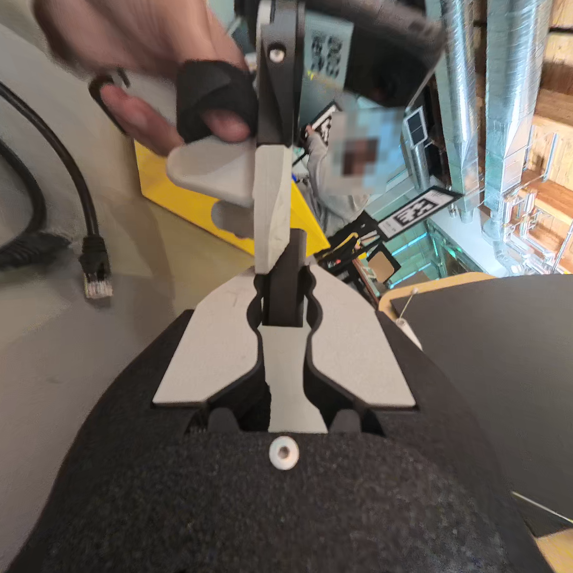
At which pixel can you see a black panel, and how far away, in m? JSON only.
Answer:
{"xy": [480, 356], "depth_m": 0.334}

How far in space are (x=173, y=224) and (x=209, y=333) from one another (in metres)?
0.22

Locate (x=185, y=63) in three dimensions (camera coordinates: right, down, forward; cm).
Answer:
(-4.4, -9.8, 10.5)

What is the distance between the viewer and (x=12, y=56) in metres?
0.20

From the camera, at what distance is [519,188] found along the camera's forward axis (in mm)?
3460

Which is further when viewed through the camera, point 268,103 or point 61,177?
point 61,177

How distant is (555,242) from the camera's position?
4.08 metres

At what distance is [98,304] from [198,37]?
0.15 metres

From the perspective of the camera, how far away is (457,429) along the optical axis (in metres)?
0.06

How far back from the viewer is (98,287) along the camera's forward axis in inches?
5.73

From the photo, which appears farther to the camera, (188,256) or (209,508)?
(188,256)

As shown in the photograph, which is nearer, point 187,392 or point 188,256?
point 187,392

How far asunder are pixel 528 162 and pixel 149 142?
545.7cm

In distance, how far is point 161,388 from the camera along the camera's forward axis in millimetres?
65

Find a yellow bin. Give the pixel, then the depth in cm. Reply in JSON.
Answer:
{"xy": [192, 201], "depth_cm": 26.2}

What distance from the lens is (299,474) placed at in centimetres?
4.6

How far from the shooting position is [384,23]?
0.13 metres

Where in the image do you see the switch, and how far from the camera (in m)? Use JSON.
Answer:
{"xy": [286, 279], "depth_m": 0.120}

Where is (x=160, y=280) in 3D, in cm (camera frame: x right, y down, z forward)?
(-10.5, -0.5, 20.1)

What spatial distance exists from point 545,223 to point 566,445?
574.2 cm
